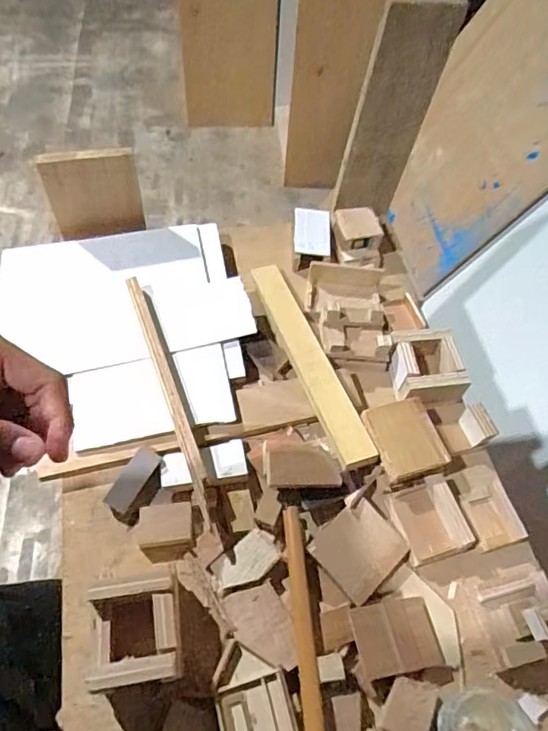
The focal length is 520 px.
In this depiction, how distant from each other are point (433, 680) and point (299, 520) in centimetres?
20.4

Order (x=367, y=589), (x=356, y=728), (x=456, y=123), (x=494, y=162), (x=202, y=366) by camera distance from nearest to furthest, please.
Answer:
(x=356, y=728) → (x=367, y=589) → (x=202, y=366) → (x=494, y=162) → (x=456, y=123)

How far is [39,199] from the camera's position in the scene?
196.3 centimetres

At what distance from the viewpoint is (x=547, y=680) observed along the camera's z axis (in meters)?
0.55

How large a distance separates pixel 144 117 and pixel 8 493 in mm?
1562

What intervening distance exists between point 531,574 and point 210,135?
195.3 cm

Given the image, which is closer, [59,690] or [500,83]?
[59,690]

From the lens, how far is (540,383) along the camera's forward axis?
1.18m

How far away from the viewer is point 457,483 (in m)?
0.65

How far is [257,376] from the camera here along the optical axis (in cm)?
71.6

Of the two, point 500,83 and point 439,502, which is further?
point 500,83

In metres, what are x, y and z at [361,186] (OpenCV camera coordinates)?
(0.139, -0.285, 0.830)

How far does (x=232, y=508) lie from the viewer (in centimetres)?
60.1

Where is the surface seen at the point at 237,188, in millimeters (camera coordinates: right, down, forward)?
(-141, -688, 2012)

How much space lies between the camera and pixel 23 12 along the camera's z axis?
213.7 centimetres

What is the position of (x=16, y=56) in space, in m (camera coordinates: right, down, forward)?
(-1.150, -1.380, 2.286)

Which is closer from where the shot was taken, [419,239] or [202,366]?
[202,366]

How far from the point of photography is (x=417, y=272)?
152.0 cm

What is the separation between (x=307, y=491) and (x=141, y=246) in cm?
43.6

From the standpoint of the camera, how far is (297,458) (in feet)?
2.00

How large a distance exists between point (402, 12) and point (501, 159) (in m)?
0.83

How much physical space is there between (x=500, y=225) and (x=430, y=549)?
3.298ft

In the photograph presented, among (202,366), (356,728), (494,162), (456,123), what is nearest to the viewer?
(356,728)
